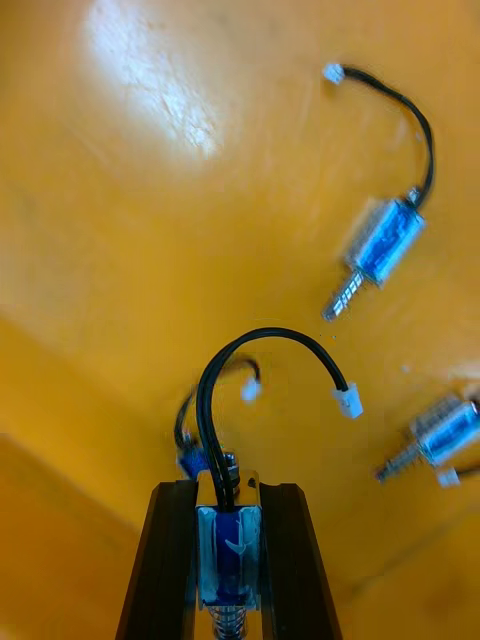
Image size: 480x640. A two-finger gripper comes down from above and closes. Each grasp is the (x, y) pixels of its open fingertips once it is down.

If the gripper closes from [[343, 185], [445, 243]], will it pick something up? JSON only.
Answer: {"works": true}

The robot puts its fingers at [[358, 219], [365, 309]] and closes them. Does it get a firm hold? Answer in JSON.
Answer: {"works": false, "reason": "slips"}

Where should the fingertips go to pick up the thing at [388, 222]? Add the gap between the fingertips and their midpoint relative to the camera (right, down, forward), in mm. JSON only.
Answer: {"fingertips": [[323, 241], [399, 288]], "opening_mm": 37, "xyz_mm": [53, -18, 159]}

